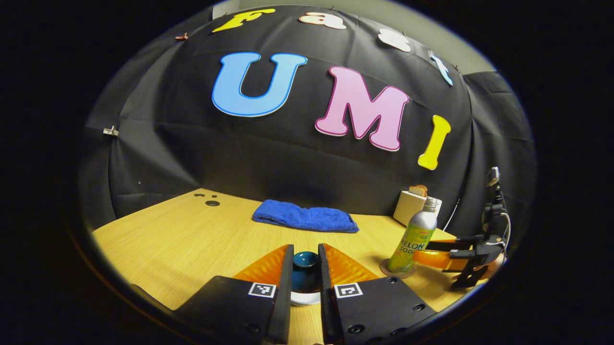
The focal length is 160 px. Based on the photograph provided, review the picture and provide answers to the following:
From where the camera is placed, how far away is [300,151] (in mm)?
517

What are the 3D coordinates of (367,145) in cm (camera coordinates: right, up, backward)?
(22.5, 13.5, -52.7)

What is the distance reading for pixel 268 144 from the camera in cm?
50.1

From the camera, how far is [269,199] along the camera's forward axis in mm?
586

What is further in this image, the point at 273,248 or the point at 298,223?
the point at 298,223

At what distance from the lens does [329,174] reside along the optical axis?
555 millimetres

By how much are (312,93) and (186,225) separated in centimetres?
59.7

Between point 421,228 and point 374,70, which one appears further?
point 374,70

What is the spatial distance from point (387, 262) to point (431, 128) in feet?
2.322

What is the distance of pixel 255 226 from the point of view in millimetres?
387

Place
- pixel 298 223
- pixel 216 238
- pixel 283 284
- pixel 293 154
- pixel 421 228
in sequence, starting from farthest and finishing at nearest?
pixel 293 154
pixel 298 223
pixel 216 238
pixel 421 228
pixel 283 284

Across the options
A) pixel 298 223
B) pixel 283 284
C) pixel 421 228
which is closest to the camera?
pixel 283 284

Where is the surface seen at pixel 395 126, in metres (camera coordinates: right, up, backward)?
(0.357, 0.233, -0.511)

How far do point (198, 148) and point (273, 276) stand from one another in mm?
587

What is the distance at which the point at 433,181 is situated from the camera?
0.605 metres

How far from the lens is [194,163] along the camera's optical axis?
497 mm

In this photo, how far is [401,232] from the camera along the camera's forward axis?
0.458 m

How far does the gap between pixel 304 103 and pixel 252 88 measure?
7.86 inches

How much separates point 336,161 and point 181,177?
0.652 metres

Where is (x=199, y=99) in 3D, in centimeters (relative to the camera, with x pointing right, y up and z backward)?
(-40.7, 33.4, -40.4)

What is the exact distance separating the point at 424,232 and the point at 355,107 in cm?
49.1

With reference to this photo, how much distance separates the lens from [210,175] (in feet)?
1.762

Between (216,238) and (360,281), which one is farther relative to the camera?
(216,238)
